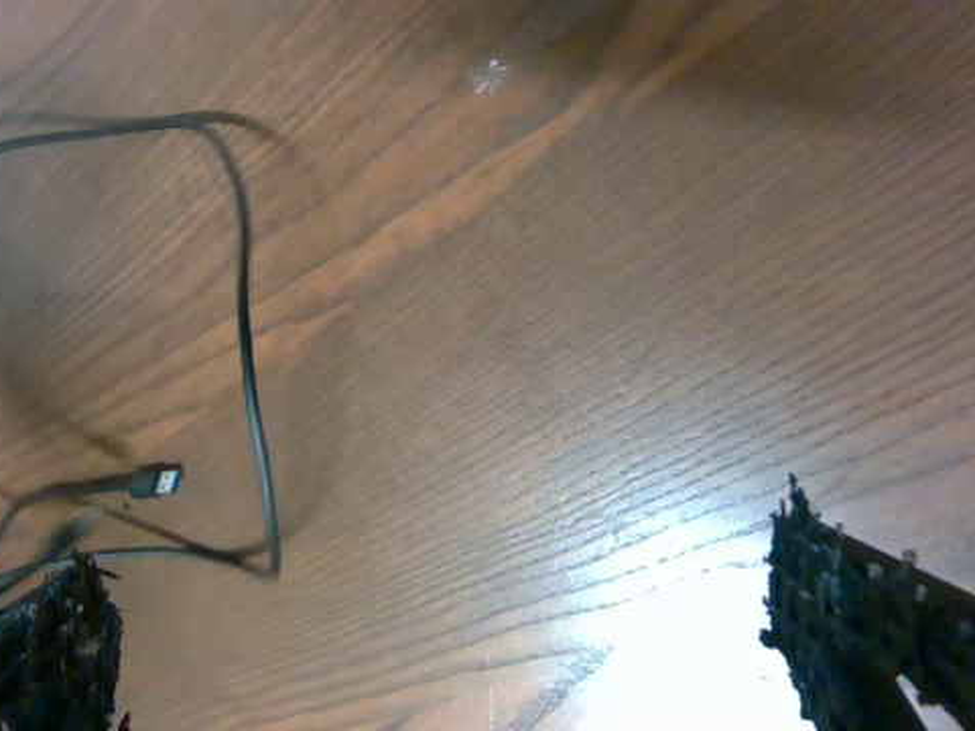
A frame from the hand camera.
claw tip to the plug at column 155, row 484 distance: 30.6cm
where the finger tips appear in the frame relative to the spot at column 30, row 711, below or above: above
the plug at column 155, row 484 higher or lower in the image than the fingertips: higher
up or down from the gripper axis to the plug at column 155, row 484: down
